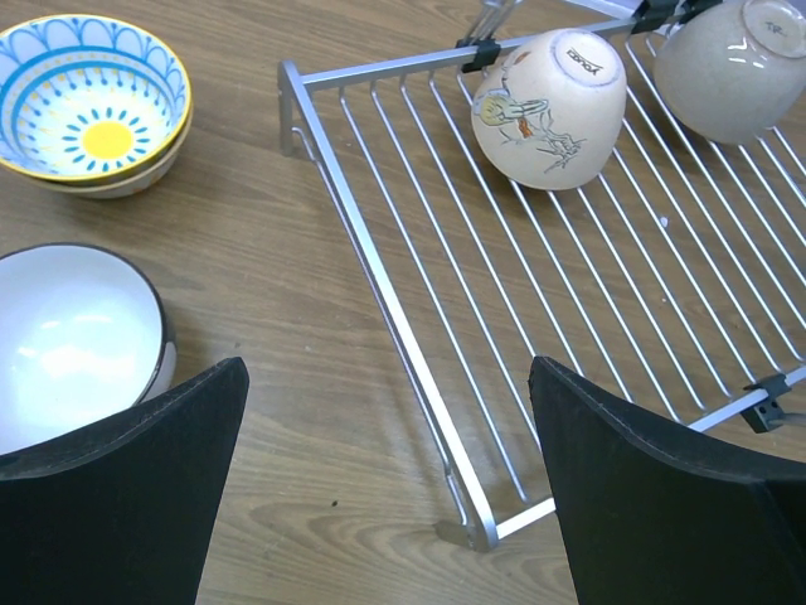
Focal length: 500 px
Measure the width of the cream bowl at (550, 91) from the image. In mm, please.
101 mm.
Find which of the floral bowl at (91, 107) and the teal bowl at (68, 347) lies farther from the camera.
The floral bowl.
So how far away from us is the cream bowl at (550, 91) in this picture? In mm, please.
312 mm.
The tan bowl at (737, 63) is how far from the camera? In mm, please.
363 mm.
